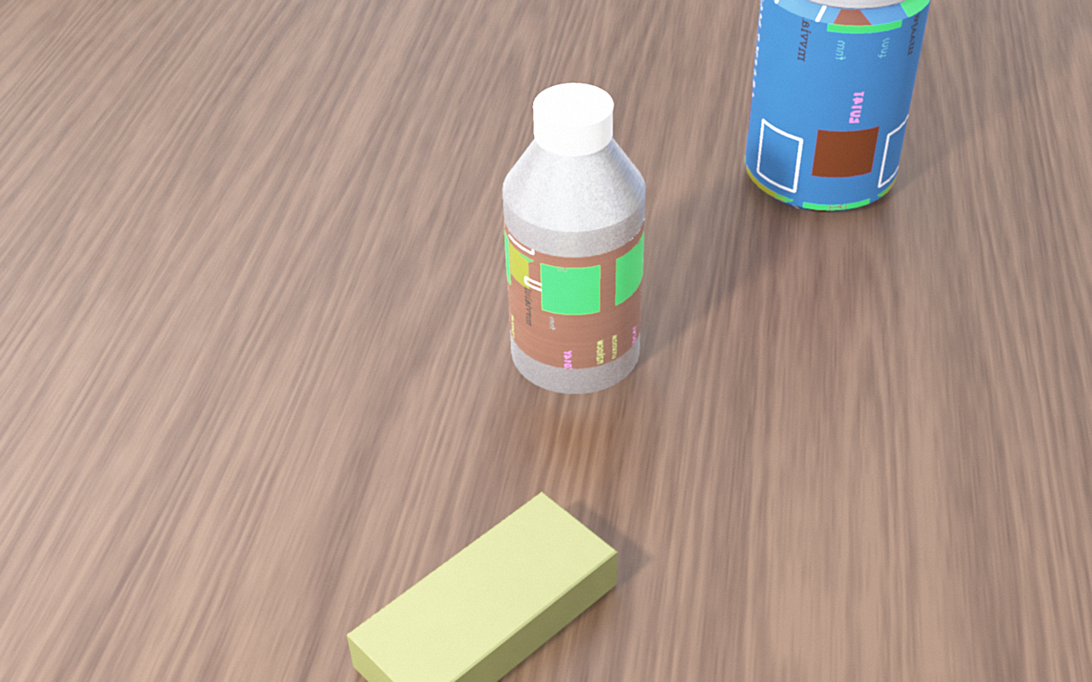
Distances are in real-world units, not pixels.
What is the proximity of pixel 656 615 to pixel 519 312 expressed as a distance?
5.54 inches

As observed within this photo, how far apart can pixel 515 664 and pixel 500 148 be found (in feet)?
1.05

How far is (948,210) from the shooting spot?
2.138 ft

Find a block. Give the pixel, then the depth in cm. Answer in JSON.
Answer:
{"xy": [489, 601], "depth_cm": 46.0}

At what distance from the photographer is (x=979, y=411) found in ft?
1.81

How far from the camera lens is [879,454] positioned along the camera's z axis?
534mm

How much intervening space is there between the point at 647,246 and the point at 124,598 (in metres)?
0.29

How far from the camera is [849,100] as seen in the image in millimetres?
602

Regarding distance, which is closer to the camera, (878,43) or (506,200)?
(506,200)

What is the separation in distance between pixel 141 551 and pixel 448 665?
0.464 ft

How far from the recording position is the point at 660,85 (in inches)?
29.22

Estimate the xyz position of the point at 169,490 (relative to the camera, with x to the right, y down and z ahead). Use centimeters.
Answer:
(-15.1, 6.0, 52.8)

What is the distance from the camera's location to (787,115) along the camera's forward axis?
619 mm

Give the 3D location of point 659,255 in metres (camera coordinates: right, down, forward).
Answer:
(0.055, -0.041, 0.631)

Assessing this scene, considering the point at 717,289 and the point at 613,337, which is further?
the point at 717,289

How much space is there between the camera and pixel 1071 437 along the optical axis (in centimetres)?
53.9

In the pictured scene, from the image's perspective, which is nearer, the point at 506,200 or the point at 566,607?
the point at 566,607

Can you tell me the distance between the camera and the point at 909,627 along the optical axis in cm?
47.3
